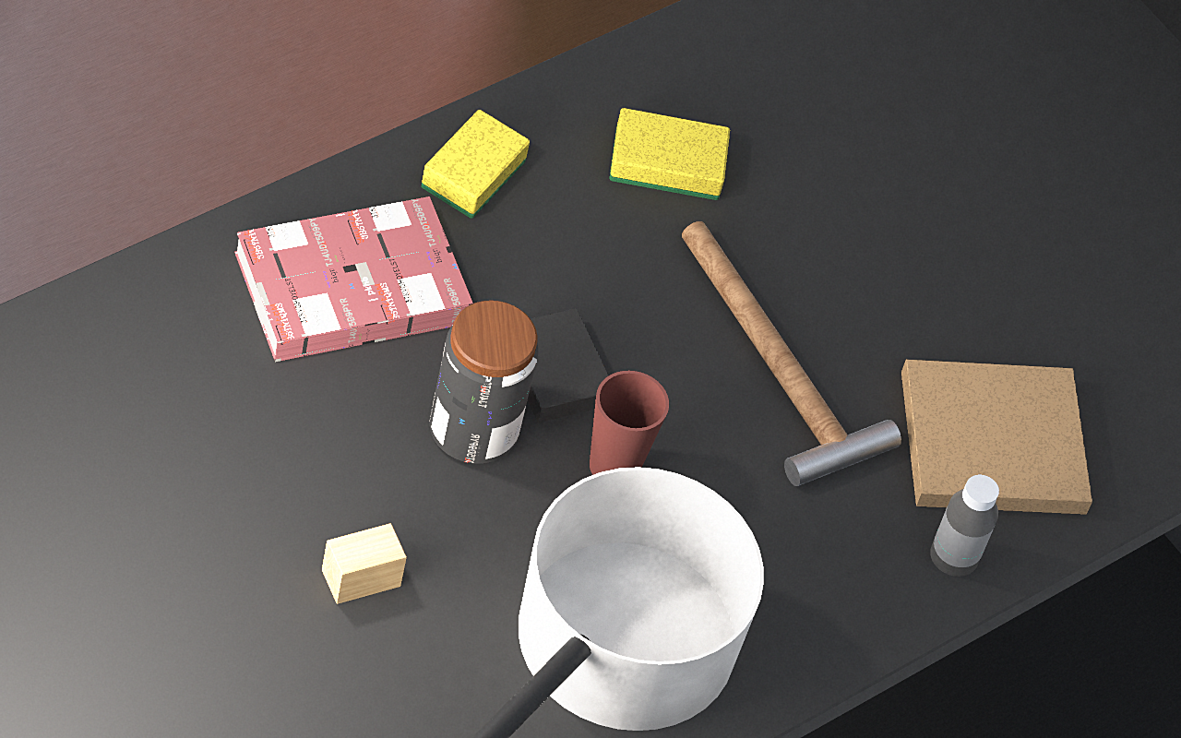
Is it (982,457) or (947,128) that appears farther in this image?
(947,128)

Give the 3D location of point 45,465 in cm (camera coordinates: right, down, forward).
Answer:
(-48.0, 8.5, 341.2)

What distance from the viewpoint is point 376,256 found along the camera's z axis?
11.695 ft

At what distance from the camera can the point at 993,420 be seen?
357.2 cm

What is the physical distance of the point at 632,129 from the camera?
12.140ft

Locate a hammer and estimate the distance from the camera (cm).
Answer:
(789, 374), 356.6 cm

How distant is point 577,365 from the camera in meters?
3.54

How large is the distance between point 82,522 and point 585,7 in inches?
56.63

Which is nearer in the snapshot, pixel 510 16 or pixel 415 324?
pixel 415 324

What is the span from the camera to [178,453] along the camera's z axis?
11.289 feet

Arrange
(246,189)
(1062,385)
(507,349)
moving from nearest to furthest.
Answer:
(507,349) < (1062,385) < (246,189)

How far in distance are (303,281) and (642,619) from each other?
0.45m

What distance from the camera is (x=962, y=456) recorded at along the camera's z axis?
354.3 cm

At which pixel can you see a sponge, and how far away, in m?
[475,163], 3.643 m

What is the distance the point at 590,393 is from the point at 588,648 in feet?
1.11

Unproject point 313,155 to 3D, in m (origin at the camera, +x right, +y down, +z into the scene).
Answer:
(-0.318, -0.245, 4.437)

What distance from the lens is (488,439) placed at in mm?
3447

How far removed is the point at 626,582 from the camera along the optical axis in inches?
134.96

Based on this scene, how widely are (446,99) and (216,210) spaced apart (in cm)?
94.2
